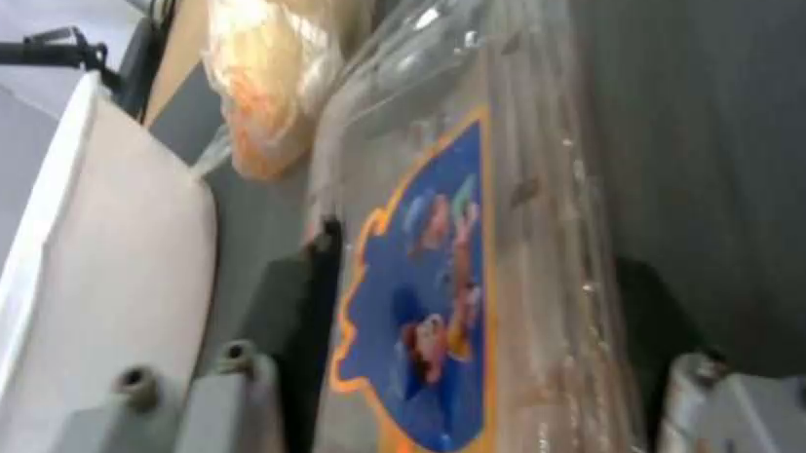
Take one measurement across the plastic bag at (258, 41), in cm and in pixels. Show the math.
Real size: about 6.9 cm
Endpoints: (209, 33), (346, 55)
Size in pixels = sqrt((346 - 209)^2 + (55 - 33)^2) = 139 px
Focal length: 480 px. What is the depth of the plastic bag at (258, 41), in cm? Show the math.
Depth = focal length * real size / size in pixels = 480 * 6.9 / 139 = 23.8 cm
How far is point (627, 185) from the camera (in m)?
0.132
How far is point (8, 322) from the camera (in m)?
0.365
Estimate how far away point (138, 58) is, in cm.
70.1
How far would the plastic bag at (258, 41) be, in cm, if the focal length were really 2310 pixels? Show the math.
Depth = focal length * real size / size in pixels = 2310 * 6.9 / 139 = 114.7 cm
